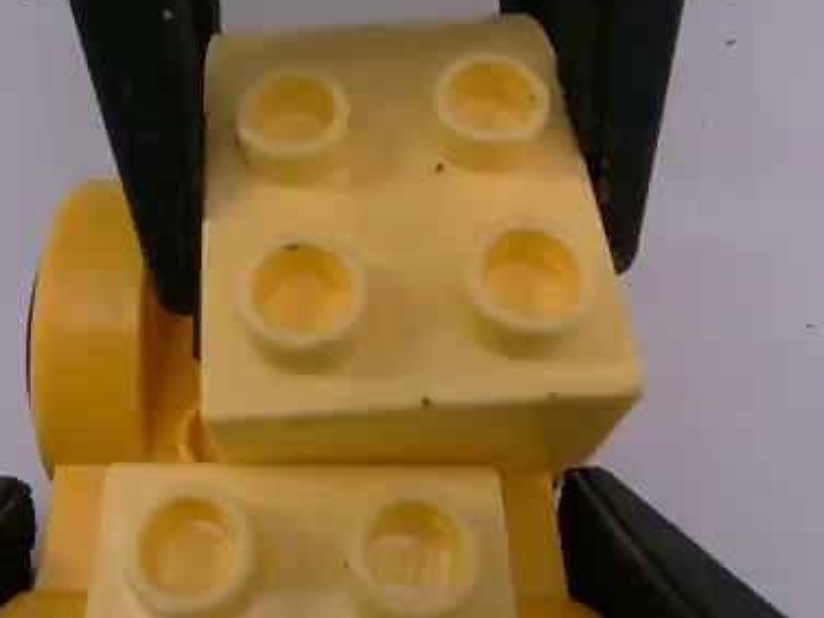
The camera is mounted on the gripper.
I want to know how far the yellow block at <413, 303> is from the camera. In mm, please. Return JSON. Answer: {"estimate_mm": 65}
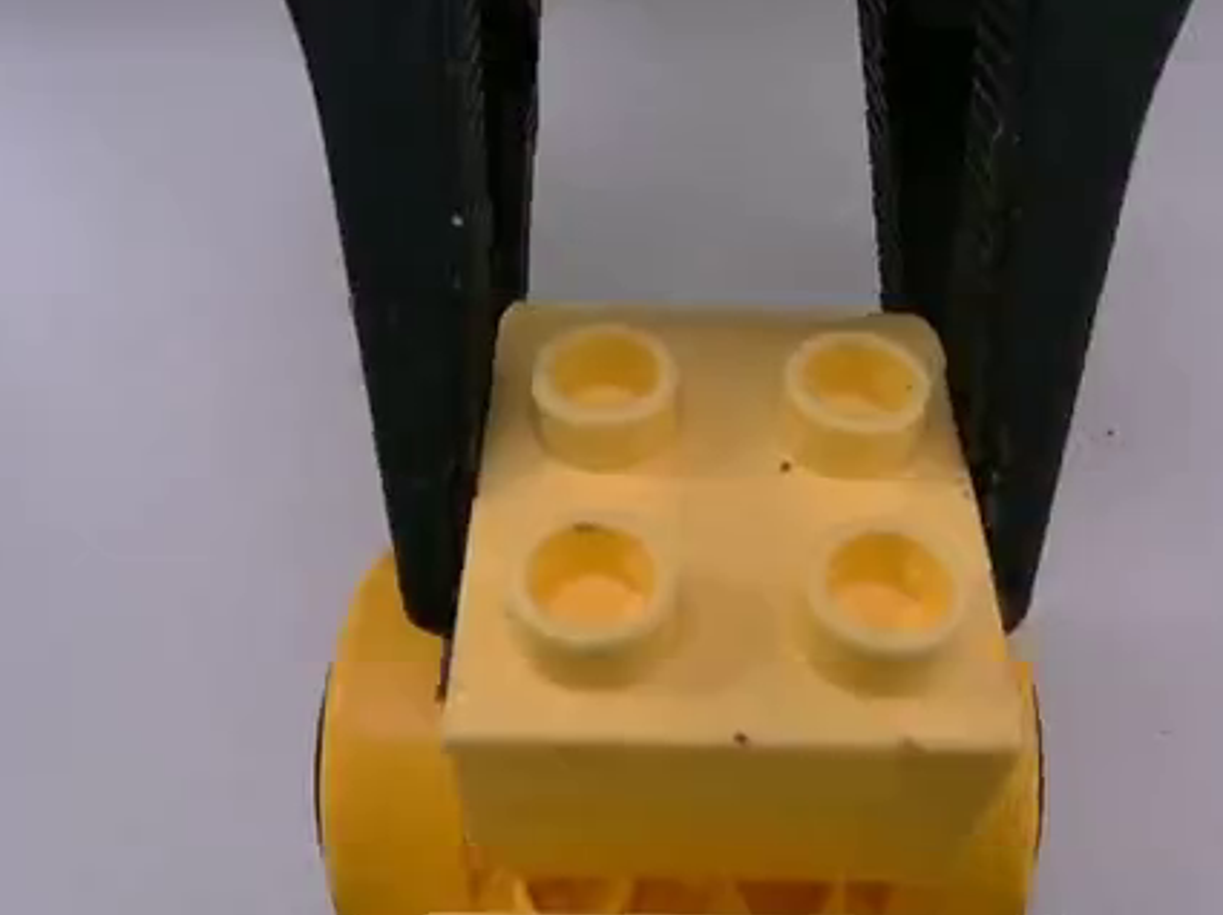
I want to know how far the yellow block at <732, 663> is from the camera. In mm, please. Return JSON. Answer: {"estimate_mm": 64}
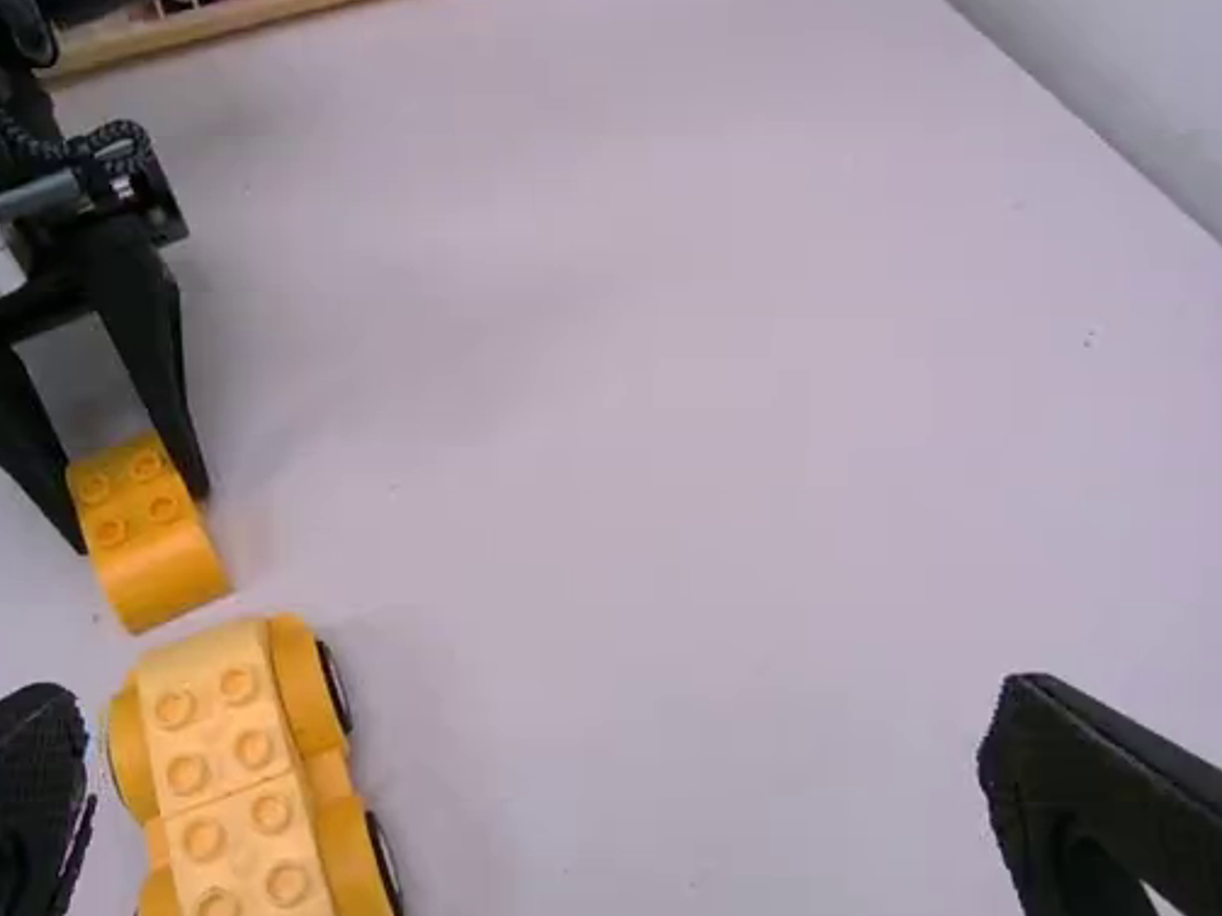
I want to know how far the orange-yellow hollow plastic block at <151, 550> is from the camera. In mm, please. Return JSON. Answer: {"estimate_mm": 278}
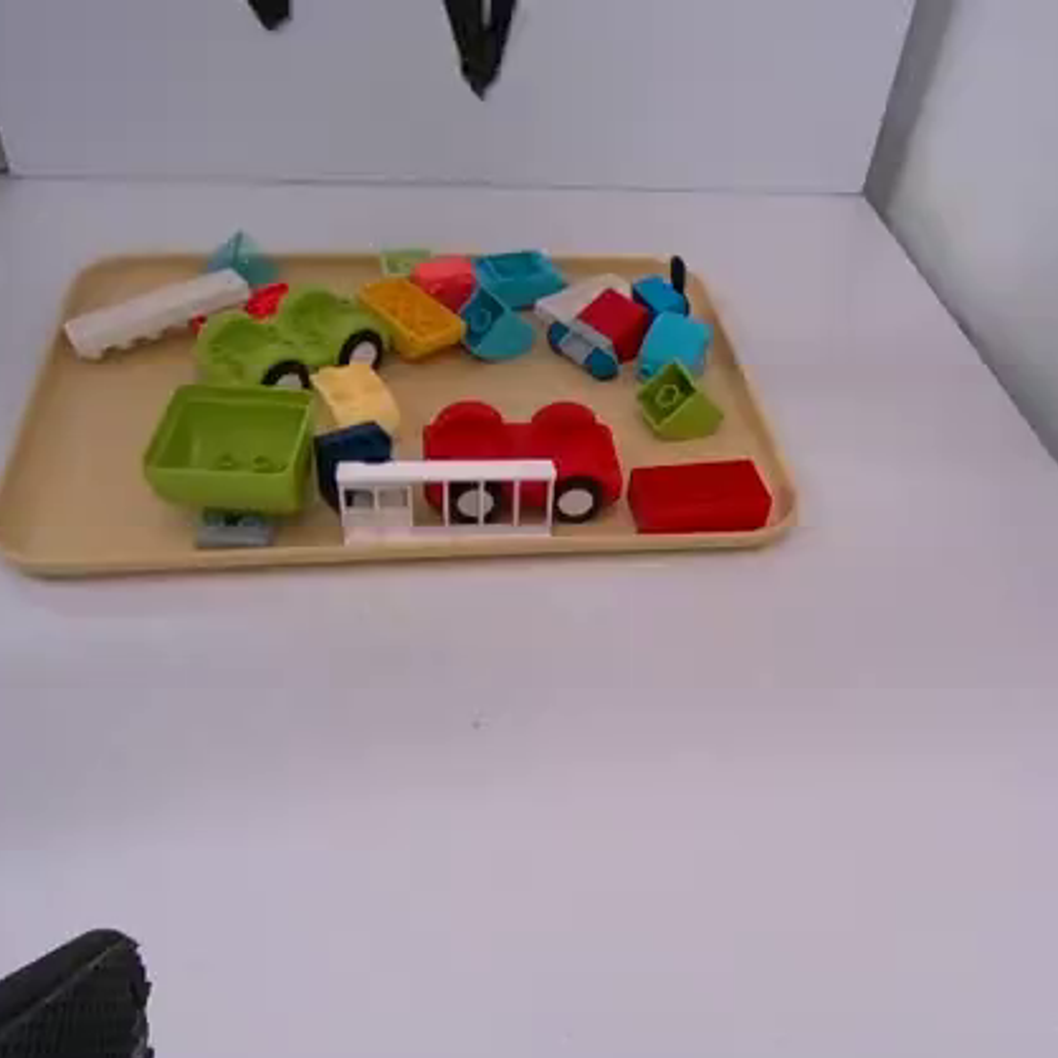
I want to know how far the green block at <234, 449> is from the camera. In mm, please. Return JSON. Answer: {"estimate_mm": 461}
